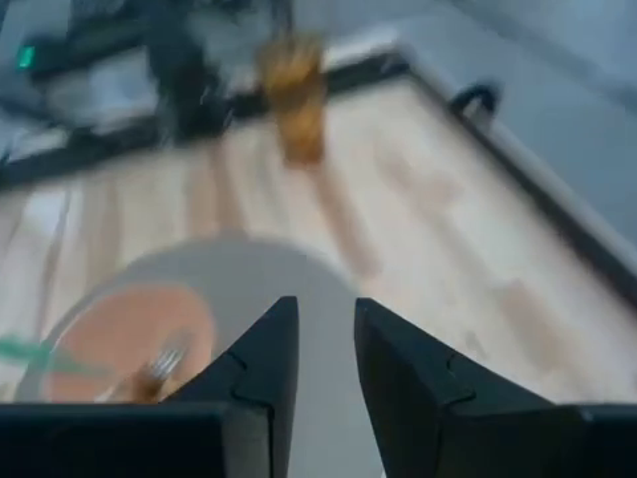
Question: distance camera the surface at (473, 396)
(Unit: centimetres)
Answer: 6.2 cm

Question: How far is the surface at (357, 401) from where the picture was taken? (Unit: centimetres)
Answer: 37.5 cm

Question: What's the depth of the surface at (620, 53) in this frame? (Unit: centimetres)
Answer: 227.8 cm

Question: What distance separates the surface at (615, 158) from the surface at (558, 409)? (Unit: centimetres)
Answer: 211.4 cm

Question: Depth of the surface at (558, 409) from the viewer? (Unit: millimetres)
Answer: 40 mm

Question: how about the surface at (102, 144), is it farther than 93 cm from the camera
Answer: no

